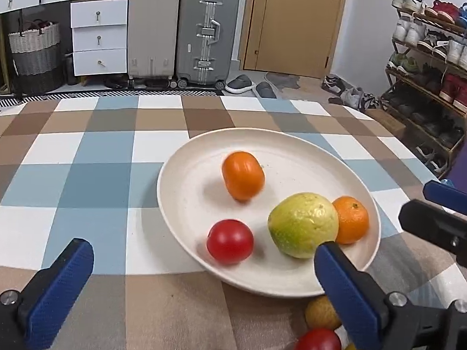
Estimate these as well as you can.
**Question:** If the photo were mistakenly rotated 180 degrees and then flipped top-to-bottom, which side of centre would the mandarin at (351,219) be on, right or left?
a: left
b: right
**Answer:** a

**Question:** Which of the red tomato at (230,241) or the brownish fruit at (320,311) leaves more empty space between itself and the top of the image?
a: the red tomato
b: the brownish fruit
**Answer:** b

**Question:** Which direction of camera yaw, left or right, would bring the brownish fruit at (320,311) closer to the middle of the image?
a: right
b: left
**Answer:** a

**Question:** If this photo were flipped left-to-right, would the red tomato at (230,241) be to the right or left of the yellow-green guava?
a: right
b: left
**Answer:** a

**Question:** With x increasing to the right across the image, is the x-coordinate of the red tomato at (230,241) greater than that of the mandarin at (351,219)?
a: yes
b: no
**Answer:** b

